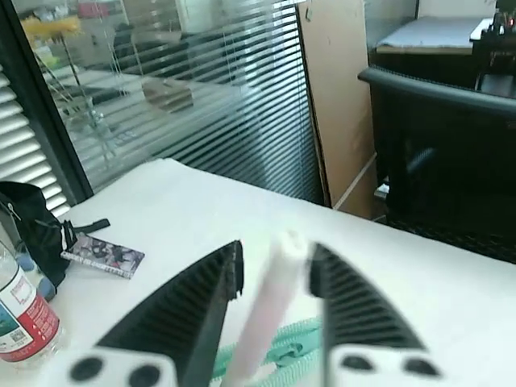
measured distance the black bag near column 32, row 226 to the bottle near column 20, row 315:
5 inches
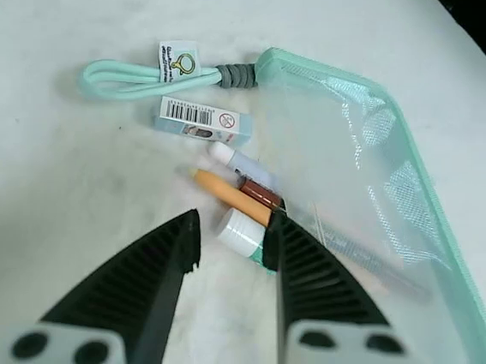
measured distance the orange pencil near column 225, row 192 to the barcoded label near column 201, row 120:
2 inches
